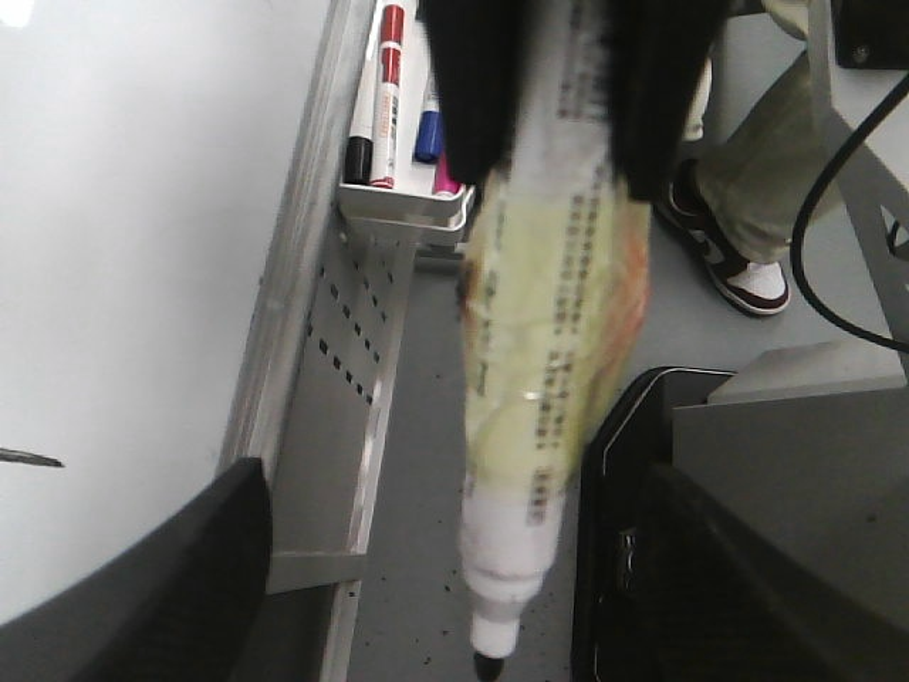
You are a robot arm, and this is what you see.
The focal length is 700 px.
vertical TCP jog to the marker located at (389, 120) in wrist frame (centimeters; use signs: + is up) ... 3.3
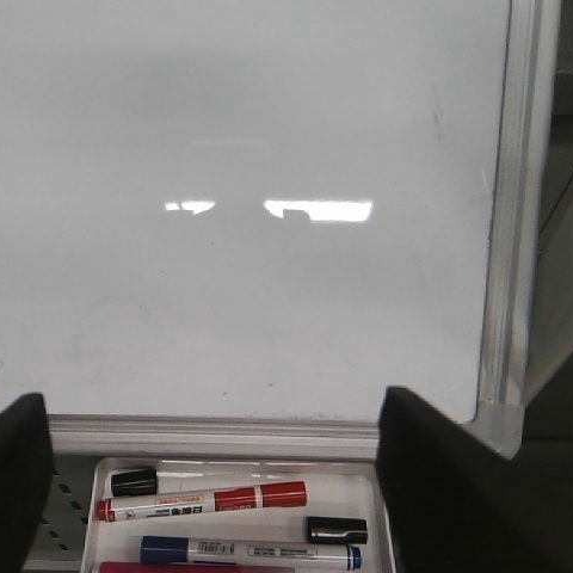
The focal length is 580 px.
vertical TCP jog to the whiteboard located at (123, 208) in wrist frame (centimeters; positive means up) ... 0.7
